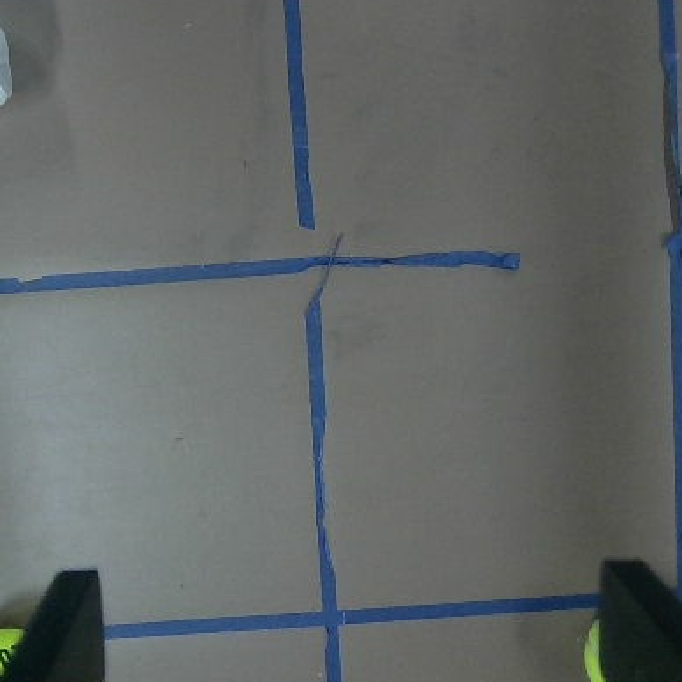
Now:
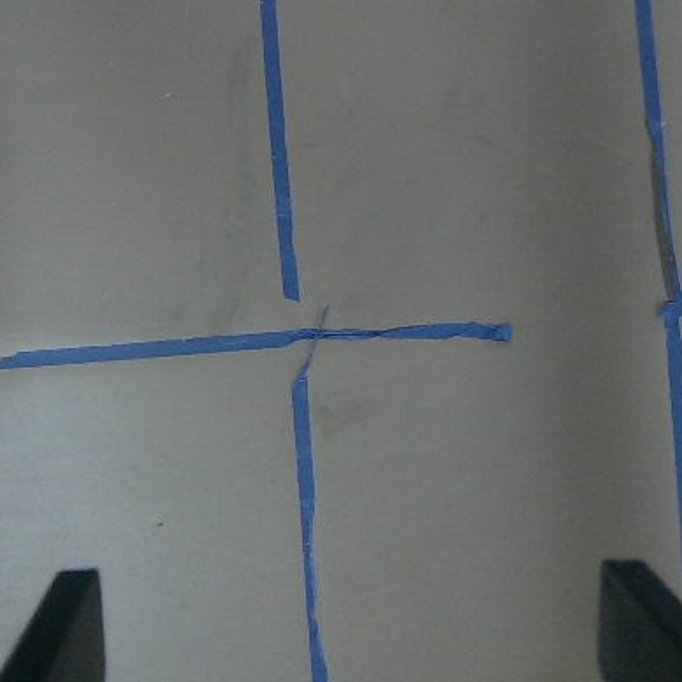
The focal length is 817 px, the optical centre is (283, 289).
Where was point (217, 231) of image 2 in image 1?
[235, 160]
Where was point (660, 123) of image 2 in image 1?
[673, 56]
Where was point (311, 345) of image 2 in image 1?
[325, 272]
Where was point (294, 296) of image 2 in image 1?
[309, 224]
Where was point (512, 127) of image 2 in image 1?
[526, 59]
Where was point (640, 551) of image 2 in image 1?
[636, 471]
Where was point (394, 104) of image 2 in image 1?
[410, 35]
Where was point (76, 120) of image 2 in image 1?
[98, 49]
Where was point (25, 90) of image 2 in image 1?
[48, 19]
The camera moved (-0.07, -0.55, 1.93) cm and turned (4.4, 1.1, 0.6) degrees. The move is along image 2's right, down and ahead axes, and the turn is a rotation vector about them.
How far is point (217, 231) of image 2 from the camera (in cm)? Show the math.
In image 1: (235, 160)
Lens distortion: small
With the camera's turn undone = (235, 160) rotated by (-4.4, -1.1, -0.6) degrees = (219, 224)
Parallax in y = 224 - 231 = -7 px, too small to triangulate
Estimated depth ≈ 51.2 cm
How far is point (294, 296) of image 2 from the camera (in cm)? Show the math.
In image 1: (309, 224)
Lens distortion: small
With the camera's turn undone = (309, 224) rotated by (-4.4, -1.1, -0.6) degrees = (293, 287)
Parallax in y = 287 - 296 = -9 px, too small to triangulate
Estimated depth ≈ 51.3 cm
